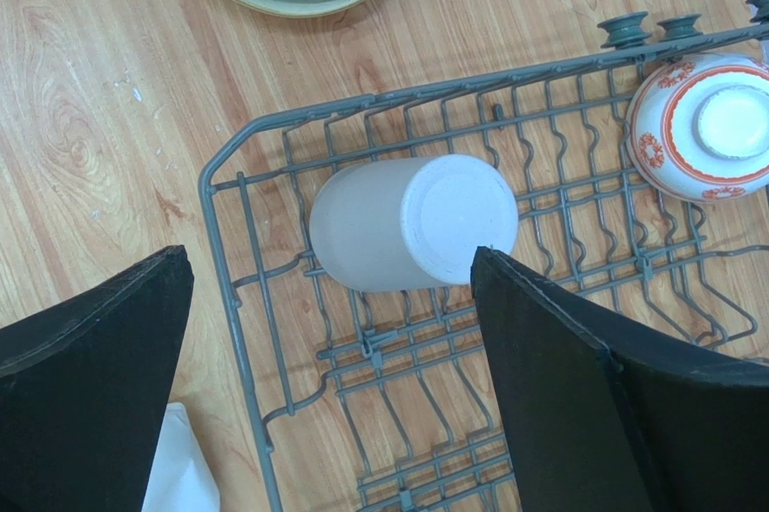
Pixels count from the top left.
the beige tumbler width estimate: 0.064 m
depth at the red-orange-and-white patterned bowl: 0.368 m
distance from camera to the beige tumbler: 0.252 m
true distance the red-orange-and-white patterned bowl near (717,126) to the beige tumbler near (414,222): 0.253 m
